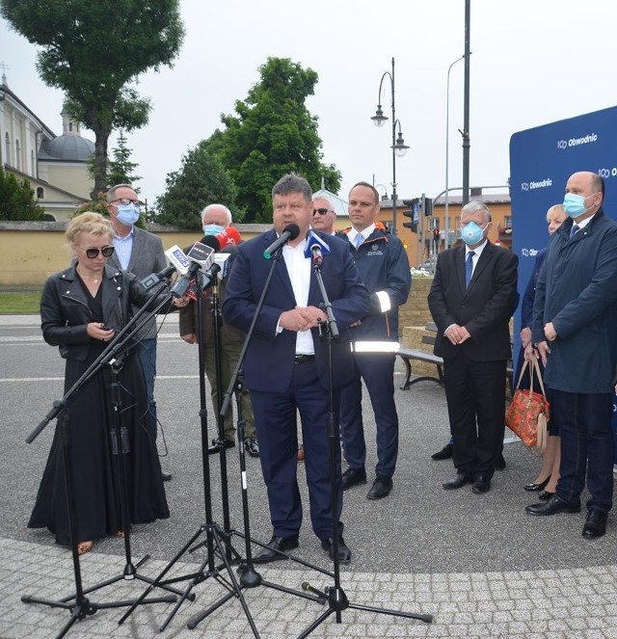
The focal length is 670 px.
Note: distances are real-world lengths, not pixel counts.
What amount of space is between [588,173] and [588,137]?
1.18 meters

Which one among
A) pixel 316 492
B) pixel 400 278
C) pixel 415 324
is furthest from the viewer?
pixel 415 324

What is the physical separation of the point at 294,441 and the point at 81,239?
1816 millimetres

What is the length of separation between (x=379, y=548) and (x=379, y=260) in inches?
82.6

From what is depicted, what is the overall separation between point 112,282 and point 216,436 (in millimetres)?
2671

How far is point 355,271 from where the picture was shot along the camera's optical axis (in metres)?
4.07

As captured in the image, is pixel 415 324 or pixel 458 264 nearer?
pixel 458 264

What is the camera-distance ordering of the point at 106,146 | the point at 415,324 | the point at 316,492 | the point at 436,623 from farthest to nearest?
the point at 106,146
the point at 415,324
the point at 316,492
the point at 436,623

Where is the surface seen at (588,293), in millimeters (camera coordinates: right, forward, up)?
(1722, 4141, 160)

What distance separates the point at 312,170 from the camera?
144ft

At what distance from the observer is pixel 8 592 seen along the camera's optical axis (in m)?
3.58

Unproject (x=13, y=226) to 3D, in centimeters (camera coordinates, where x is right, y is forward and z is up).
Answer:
(-1241, 2828, 393)

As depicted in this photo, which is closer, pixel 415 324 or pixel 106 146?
pixel 415 324

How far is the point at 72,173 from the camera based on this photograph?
76750 millimetres

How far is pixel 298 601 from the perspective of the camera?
339cm

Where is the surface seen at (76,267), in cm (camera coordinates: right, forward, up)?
(-150, 435, 34)

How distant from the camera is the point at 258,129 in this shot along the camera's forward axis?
42.5m

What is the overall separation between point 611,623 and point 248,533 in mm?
1740

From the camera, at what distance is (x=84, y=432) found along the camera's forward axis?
4.17 meters

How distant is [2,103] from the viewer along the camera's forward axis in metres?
58.8

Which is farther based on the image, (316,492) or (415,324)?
(415,324)

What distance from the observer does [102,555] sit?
402cm

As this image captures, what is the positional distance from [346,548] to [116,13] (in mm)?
34854
